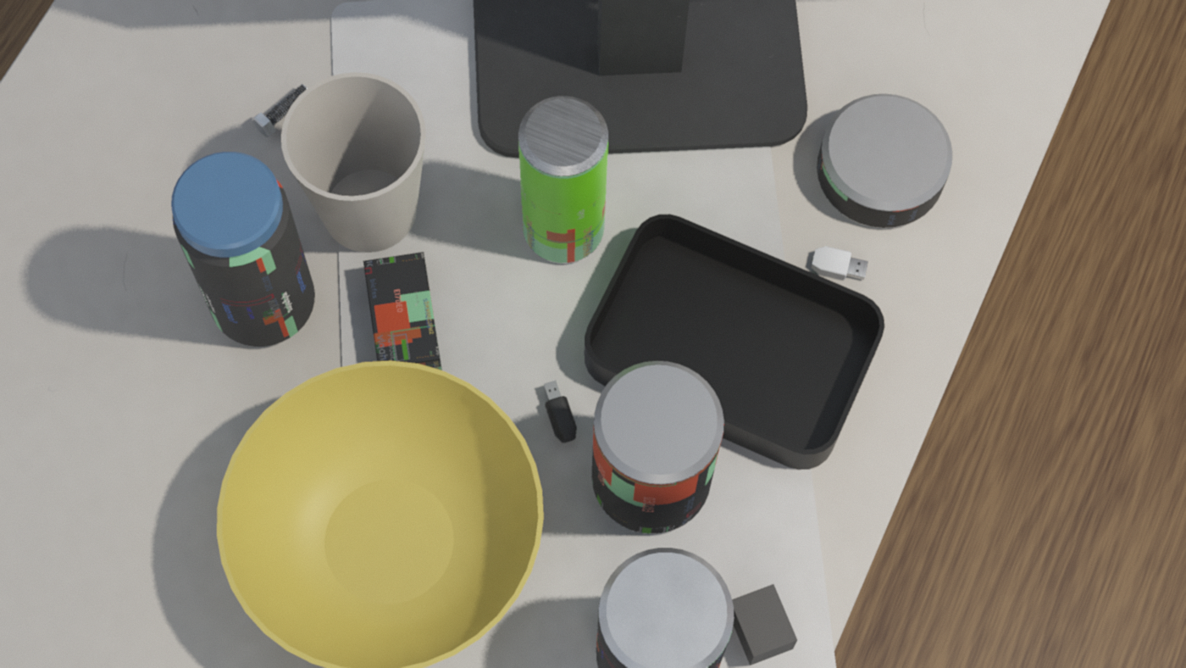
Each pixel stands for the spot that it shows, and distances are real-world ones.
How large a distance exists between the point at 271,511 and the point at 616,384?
22.9 cm

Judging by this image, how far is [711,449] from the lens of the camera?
3.557 ft

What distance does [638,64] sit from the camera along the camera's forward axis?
50.15 inches

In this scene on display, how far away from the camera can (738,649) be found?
1152mm

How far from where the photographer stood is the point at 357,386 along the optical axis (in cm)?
116.0

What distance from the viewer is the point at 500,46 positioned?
1293 mm

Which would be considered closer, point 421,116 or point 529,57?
point 421,116

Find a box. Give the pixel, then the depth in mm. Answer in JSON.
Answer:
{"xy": [401, 309], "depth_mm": 1208}

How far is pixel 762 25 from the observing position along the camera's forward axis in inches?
51.26

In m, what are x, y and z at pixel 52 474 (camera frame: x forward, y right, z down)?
(1.190, -0.335, 0.087)

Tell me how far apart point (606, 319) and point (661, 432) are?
15.8cm

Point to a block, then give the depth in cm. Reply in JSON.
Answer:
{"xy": [762, 625], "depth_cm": 113.3}

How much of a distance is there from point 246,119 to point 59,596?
33.8 centimetres

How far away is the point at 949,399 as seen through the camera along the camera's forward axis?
75.69 inches

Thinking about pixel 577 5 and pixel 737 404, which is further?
pixel 577 5

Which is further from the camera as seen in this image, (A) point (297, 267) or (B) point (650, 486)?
(A) point (297, 267)

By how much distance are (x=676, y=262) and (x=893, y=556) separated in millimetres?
712

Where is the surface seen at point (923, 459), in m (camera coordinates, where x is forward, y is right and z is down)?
(1.899, 0.327, 0.123)

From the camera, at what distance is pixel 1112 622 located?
6.036 ft
